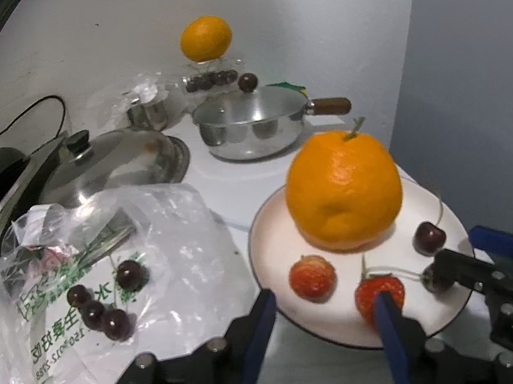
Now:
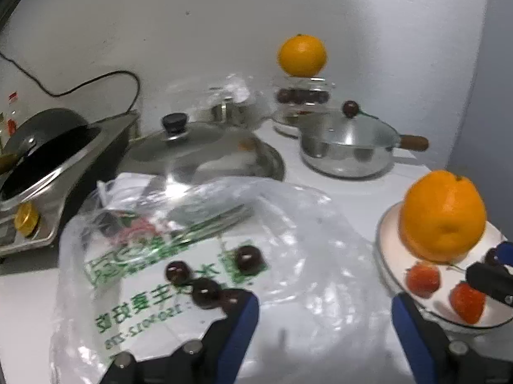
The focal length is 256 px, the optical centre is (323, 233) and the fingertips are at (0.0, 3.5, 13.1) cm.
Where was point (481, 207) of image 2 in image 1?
[387, 171]
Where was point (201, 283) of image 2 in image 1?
[91, 307]
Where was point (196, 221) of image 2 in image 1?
[87, 242]
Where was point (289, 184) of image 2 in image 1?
[158, 186]
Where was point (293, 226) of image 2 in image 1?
[159, 233]
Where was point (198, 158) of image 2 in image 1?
[107, 167]
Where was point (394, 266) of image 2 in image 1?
[275, 264]
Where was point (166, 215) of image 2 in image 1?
[66, 240]
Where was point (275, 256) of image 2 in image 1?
[153, 267]
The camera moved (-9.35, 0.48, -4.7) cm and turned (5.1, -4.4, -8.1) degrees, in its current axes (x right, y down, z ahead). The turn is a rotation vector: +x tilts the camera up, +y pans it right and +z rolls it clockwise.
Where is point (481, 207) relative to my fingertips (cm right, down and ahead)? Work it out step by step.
Match in image 1: (387, 171)
Lens distortion: too large to triangulate
Estimated depth ≈ 21.9 cm
Right of the camera ≈ 15.7 cm
Down from the camera ≈ -2.6 cm
Offset = (right, down, depth) - fingertips = (15.7, -2.6, 21.9) - (0.0, 3.5, 13.1) = (15.7, -6.1, 8.8) cm
Between the fingers? no
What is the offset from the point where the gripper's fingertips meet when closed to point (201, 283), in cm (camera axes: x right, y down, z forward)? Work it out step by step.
Match in image 1: (91, 307)
Lens distortion: too large to triangulate
Estimated depth ≈ 19.9 cm
Right of the camera ≈ -10.5 cm
Down from the camera ≈ 4.4 cm
Offset = (right, down, depth) - fingertips = (-10.5, 4.4, 19.9) - (0.0, 3.5, 13.1) = (-10.5, 0.9, 6.8) cm
Between the fingers? no
